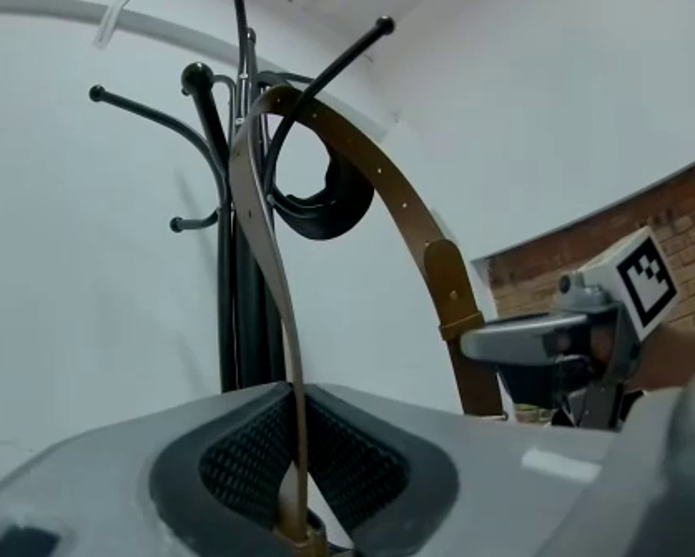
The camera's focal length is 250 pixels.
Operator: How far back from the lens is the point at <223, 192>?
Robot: Approx. 21 cm.
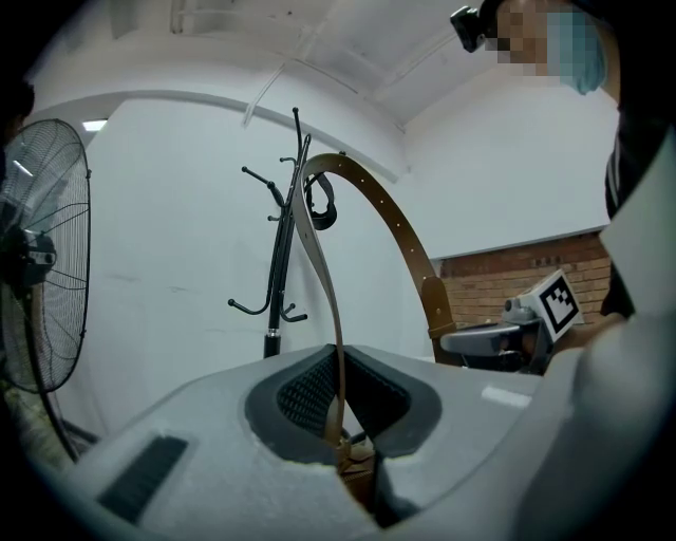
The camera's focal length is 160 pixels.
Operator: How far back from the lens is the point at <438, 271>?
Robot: Approx. 121 cm.
